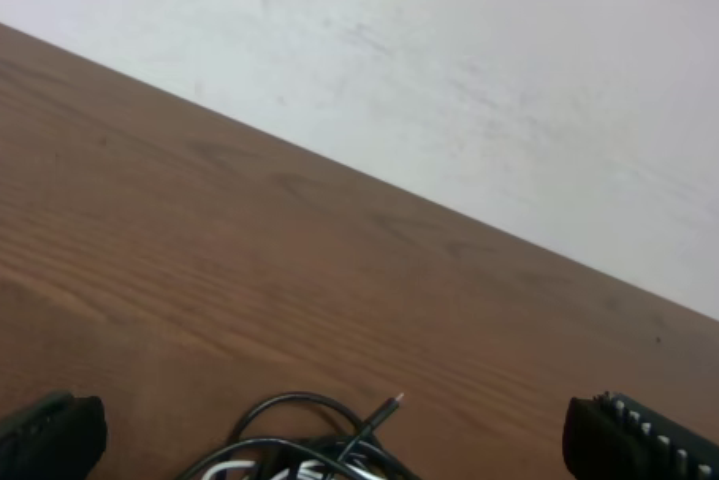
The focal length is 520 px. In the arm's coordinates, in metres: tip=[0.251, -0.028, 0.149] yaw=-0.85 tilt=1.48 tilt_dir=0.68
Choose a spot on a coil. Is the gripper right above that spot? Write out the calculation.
Coil: at (303, 469)
Going straight down, the gripper lands: below the picture
Offset right in the picture ≈ 0.050 m
Offset up in the picture ≈ 0.092 m
Picture right, in the arm's axes = (cos(yaw), sin(yaw)) = (cos(-0.85), sin(-0.85)) = (0.660, -0.751)
Picture up, in the arm's axes = (-sin(yaw), cos(yaw)) = (0.751, 0.660)
Move = offset right * picture right + offset up * picture up = 0.050 * (0.660, -0.751) + 0.092 * (0.751, 0.660) = (0.102, 0.023) m
Goal = tip + move = (0.251, -0.028) + (0.102, 0.023) = (0.353, -0.005) m
Distance to move = sqrt(0.102^2 + 0.023^2) = 0.105 m
Lined up (within 0.02 m)? 0.105 >= 0.02, so no
